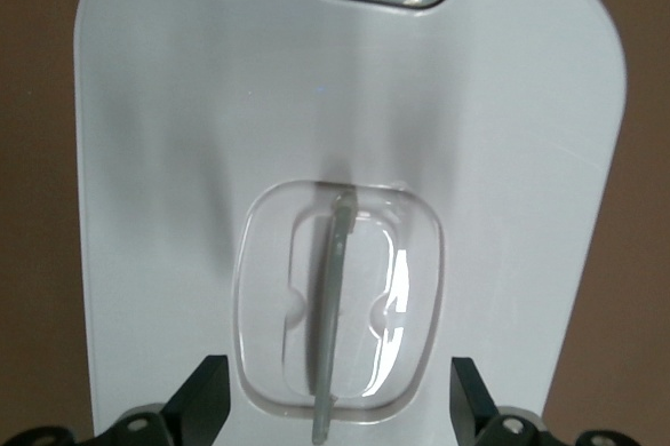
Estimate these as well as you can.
Q: The distance from the gripper fingertips to the thin grey recessed handle at 345,204 is what? Roughly is fine.
A: roughly 8 centimeters
